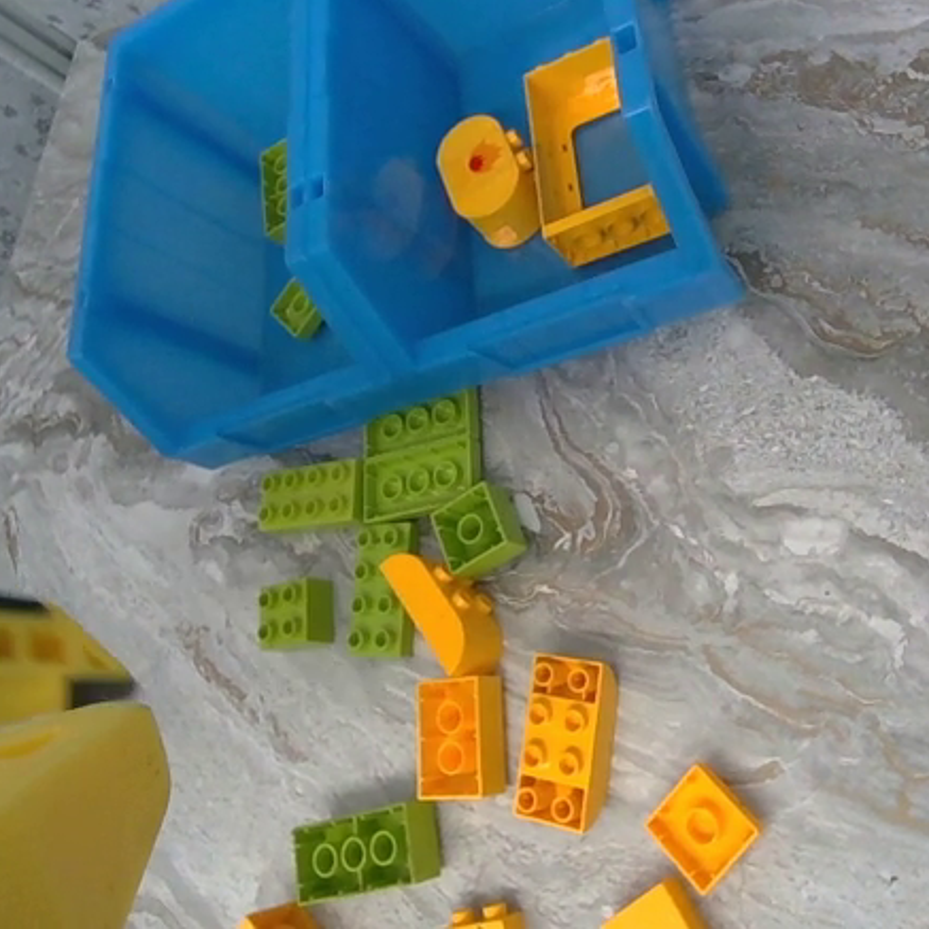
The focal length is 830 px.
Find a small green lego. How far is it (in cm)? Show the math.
Position in the image: (477, 526)
Opposite edges: (464, 493), (492, 571)
Apparent size = sqrt((492 - 464)^2 + (571 - 493)^2) = 83 px
Actual size: about 3.7 cm
Depth = focal length * actual size / apparent size = 830 * 3.7 / 83 = 37.0 cm
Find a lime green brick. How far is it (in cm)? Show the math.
Position in the image: (315, 494)
Opposite edges: (307, 466), (314, 527)
Apparent size = sqrt((314 - 307)^2 + (527 - 466)^2) = 61 px
Actual size: about 3.2 cm
Depth = focal length * actual size / apparent size = 830 * 3.2 / 61 = 43.5 cm
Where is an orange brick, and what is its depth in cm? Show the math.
Position in the image: (462, 747)
Opposite edges: (461, 679), (461, 798)
Apparent size = 798 - 679 = 119 px
Actual size: about 4.8 cm
Depth = focal length * actual size / apparent size = 830 * 4.8 / 119 = 33.5 cm
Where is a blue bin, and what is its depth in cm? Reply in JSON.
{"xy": [368, 26], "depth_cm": 40.7}
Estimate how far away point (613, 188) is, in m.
0.408
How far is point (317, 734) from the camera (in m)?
0.405
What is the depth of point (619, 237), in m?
0.386
